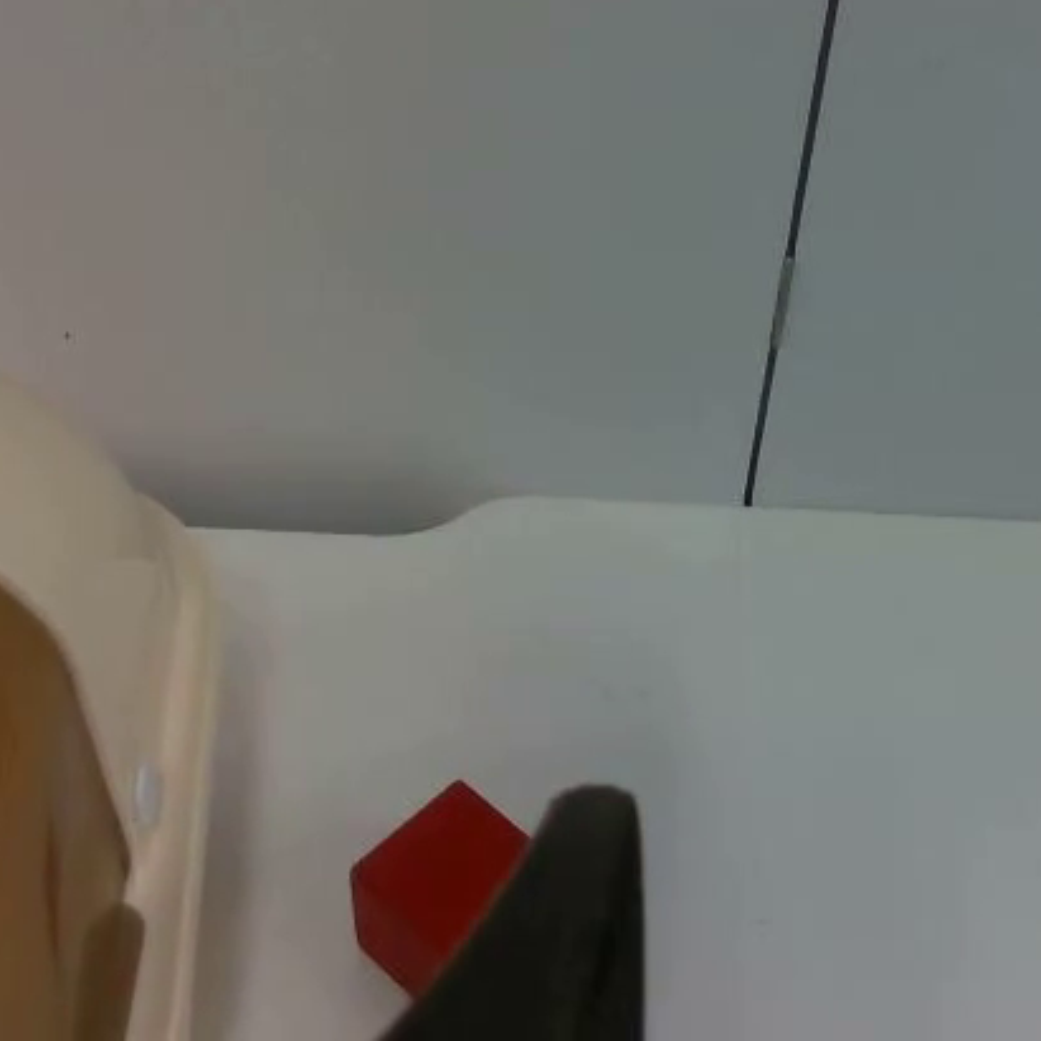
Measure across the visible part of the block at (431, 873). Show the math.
True size ≈ 6.5 cm
Edges: (367, 956), (487, 802)
Size in the image = √((487 - 367)² + (956 - 802)²) = 195 px
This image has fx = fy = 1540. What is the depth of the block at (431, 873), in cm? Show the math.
Depth = focal length × true size / size in the image = 1540 × 6.5 / 195 = 51.3 cm
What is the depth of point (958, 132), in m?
0.569
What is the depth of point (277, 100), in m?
0.549
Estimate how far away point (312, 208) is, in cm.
58.3
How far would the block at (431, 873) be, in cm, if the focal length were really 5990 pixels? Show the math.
Depth = focal length × true size / size in the image = 5990 × 6.5 / 195 = 199.7 cm
